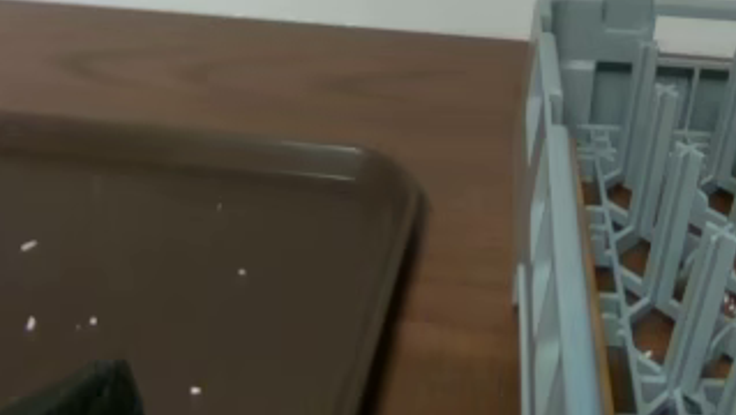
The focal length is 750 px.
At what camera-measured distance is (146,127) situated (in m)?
0.473

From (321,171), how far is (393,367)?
15.1 centimetres

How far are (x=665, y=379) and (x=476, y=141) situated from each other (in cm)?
22.3

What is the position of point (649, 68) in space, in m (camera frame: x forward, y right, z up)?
(0.426, 0.169, 0.083)

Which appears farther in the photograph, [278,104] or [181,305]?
[278,104]

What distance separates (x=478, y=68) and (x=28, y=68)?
32.1 centimetres

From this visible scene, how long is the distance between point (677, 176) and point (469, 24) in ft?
1.119

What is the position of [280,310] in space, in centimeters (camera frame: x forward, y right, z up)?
(35.0, -3.7, -4.5)

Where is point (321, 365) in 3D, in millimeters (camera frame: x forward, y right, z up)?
(323, -17, -65)

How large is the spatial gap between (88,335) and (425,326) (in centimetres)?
14.2

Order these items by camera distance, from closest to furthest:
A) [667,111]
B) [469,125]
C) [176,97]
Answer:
[667,111] < [469,125] < [176,97]

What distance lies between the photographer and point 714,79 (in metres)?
0.424

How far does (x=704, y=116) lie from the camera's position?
17.16 inches

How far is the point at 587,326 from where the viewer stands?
0.195 meters

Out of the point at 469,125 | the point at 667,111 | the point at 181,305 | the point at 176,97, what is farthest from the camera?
the point at 176,97

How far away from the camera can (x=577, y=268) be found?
0.216 m

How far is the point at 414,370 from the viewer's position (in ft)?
1.058

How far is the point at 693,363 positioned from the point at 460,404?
9.3 centimetres

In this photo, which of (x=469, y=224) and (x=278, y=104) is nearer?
(x=469, y=224)

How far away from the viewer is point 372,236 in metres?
0.391

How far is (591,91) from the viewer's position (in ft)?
1.445

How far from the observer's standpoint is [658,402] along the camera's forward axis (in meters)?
0.277
